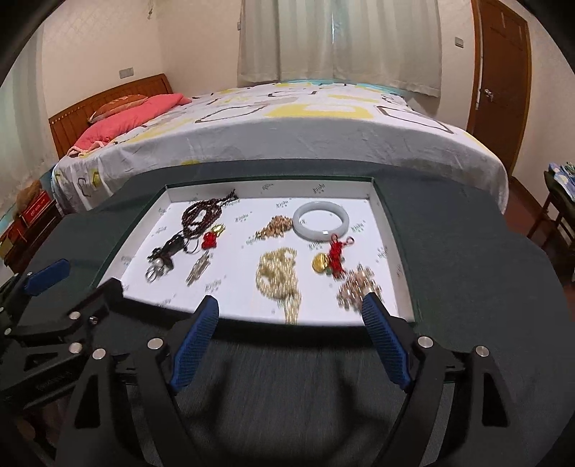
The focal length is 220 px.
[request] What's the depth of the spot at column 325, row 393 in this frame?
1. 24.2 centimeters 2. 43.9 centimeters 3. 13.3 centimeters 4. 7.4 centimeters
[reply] 3
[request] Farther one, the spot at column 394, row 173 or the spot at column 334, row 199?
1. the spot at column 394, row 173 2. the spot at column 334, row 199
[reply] 1
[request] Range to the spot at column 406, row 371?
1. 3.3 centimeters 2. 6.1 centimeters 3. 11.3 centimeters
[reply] 2
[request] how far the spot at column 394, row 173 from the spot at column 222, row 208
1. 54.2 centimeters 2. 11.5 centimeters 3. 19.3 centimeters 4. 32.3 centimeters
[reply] 4
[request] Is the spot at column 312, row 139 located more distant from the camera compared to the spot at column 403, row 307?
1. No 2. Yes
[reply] 2
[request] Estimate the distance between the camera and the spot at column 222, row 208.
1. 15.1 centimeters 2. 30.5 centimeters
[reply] 2
